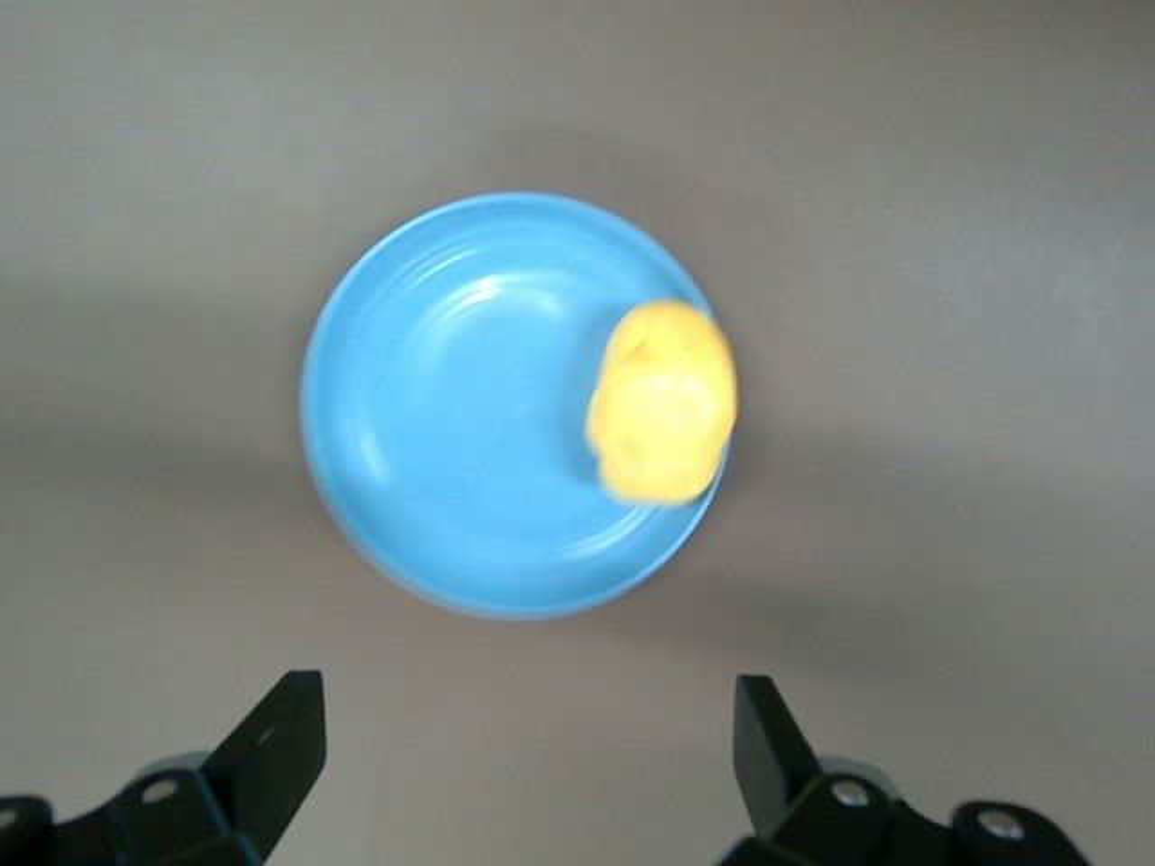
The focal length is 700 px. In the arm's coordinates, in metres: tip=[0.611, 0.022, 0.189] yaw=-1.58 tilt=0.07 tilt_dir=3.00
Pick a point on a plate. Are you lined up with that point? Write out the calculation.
Plate: pixel (459, 341)
Going straight down, the gripper lands at: (560, 486)
Offset right in the picture ≈ -0.048 m
Offset up in the picture ≈ 0.072 m
Picture right, in the arm's axes = (cos(yaw), sin(yaw)) = (cos(-1.58), sin(-1.58)) = (-0.009, -1.000)
Picture up, in the arm's axes = (-sin(yaw), cos(yaw)) = (1.000, -0.009)
Move = offset right · picture right + offset up · picture up = -0.048 · (-0.009, -1.000) + 0.072 · (1.000, -0.009) = (0.072, 0.047) m
Target = tip + move = (0.611, 0.022) + (0.072, 0.047) = (0.683, 0.069) m
Distance to move = √(0.072² + 0.047²) = 0.086 m
Lined up (within 0.02 m)? 0.086 ≥ 0.02, so no
